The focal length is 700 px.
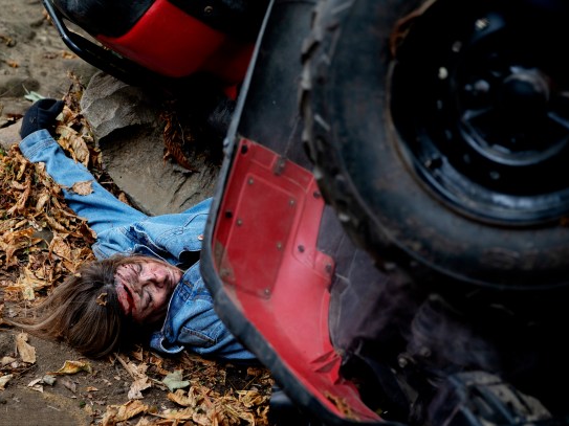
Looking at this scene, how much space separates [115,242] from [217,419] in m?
1.58

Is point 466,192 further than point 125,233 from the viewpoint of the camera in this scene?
No

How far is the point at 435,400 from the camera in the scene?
6.48ft

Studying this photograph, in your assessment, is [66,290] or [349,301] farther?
[66,290]

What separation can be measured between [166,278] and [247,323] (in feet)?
6.75

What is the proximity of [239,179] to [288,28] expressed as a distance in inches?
19.7

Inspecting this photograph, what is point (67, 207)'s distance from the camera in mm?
4406

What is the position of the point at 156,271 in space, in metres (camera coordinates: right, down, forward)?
(-0.75, 0.34, 4.06)

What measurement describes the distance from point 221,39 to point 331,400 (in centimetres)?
195

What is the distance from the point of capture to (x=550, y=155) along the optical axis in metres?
1.72

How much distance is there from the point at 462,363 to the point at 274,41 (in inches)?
44.8

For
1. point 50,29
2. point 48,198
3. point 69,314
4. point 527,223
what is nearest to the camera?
point 527,223

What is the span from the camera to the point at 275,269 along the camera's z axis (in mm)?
2353

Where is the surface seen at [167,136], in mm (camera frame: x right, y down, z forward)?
(-727, -474, 4306)

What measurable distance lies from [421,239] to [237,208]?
701mm

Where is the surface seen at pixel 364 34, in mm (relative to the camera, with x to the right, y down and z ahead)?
(197, -444, 1734)

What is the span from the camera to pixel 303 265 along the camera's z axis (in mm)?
2379

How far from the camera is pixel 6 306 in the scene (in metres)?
3.57

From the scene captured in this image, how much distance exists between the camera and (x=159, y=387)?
11.0 feet

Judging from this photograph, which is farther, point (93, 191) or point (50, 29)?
point (50, 29)

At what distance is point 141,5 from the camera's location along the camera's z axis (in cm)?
319

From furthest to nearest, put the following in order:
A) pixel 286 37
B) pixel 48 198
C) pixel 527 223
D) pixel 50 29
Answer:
pixel 50 29 > pixel 48 198 > pixel 286 37 > pixel 527 223

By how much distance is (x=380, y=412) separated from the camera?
2.54 m
